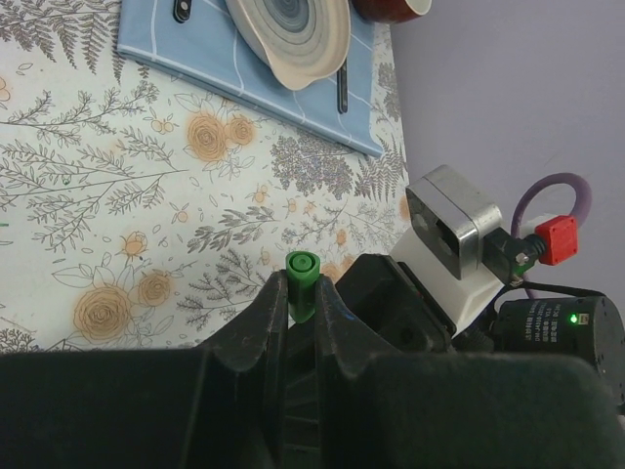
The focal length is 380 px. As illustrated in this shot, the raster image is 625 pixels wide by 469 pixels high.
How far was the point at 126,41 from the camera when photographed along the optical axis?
287 mm

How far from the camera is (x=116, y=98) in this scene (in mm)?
290

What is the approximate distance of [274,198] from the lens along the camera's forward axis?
40.7 centimetres

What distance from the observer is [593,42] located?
474mm

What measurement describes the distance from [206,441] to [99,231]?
0.905 feet

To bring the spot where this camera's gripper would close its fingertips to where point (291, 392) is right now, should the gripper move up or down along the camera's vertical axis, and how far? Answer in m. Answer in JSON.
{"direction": "down", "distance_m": 0.058}

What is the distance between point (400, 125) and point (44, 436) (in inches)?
25.10

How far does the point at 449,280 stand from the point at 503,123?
0.463m

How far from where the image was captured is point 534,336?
0.699 feet

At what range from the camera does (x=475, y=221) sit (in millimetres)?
162

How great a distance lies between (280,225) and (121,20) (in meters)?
0.226

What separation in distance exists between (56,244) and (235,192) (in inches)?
6.26

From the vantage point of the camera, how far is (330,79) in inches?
18.79

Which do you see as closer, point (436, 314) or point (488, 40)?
point (436, 314)

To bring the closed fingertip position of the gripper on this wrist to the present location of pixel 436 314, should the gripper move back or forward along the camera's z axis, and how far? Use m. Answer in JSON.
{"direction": "forward", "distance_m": 0.044}

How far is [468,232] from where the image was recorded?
162 millimetres

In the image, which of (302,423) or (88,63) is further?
(88,63)

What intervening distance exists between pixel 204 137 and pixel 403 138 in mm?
417

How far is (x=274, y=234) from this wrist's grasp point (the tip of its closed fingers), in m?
0.258

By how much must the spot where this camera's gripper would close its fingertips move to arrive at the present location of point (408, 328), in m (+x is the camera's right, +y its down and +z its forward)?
(0.050, 0.024, 0.029)

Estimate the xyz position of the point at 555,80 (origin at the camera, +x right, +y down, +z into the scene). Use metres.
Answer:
(0.335, -0.210, 0.506)

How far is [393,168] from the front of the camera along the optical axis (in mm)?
587

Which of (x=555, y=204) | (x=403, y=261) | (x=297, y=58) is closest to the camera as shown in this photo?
(x=403, y=261)

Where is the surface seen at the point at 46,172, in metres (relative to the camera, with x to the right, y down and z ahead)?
(-0.174, -0.044, 0.255)

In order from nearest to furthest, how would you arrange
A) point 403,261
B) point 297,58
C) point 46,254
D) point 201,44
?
point 403,261 < point 46,254 < point 201,44 < point 297,58

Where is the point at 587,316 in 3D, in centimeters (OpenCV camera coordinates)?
(14.8, 4.1, 19.8)

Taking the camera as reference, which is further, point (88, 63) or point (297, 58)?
point (297, 58)
